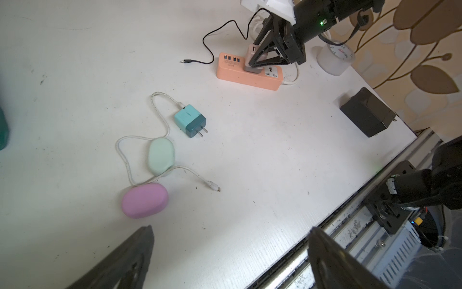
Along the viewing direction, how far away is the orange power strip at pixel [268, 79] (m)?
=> 0.375 m
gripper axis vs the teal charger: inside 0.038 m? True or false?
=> false
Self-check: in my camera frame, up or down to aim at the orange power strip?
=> up
